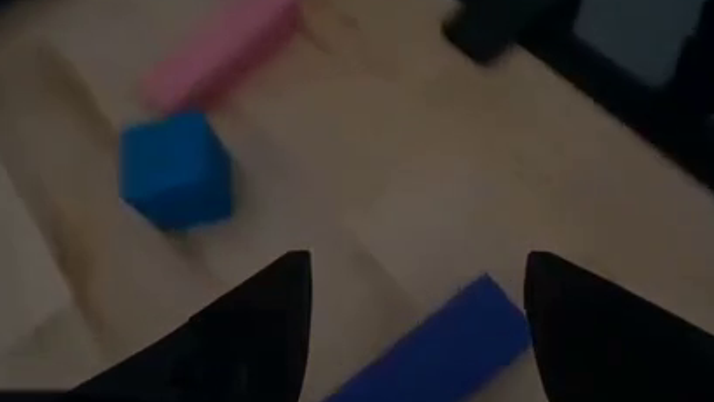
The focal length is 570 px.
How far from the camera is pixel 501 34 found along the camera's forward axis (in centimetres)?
22.9

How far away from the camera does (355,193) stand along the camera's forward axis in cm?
21.4

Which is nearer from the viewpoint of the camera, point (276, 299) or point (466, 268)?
point (276, 299)

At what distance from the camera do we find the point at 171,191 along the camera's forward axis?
0.19 m

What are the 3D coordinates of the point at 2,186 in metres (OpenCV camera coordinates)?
(-0.148, -0.006, 0.239)

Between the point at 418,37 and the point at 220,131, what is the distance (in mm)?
93

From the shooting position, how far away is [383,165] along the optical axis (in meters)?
0.22

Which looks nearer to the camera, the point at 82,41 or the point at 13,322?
the point at 13,322

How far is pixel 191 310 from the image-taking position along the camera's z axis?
8.03 inches

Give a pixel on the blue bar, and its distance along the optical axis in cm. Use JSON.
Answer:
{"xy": [416, 383], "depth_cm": 16.6}

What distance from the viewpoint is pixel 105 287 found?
21.3 centimetres

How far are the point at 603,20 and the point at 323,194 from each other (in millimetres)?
139

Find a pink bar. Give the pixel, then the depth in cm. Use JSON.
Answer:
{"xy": [226, 46], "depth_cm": 23.6}

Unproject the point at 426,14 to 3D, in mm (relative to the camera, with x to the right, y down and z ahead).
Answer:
(31, -82, 245)

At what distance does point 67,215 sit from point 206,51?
0.285 feet

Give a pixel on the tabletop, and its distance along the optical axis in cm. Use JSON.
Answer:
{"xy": [20, 228], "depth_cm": 23.0}

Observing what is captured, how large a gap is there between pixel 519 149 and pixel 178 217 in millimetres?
129

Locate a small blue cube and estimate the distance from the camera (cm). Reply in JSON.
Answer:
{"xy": [175, 168], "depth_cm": 19.4}

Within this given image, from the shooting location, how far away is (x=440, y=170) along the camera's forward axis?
212 millimetres

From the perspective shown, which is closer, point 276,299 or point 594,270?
point 276,299

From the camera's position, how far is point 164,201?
19.7 cm
